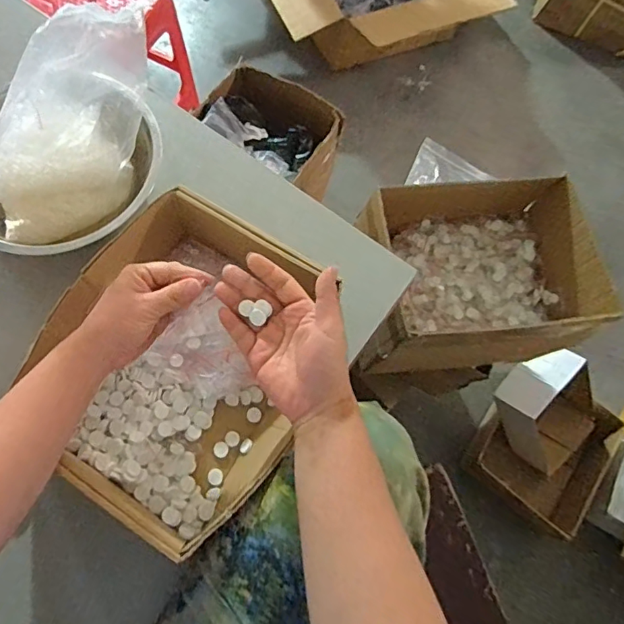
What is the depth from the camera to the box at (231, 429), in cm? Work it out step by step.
Edge pixels: (274, 240), (83, 494)
Real size parallel to the image plane ≈ 32.1 cm
Size in the image = sqrt((274 - 83)^2 + (494 - 240)^2) = 318 px
Focal length ≈ 500 px
Depth = focal length * real size / size in the image = 500 * 32.1 / 318 = 50.5 cm
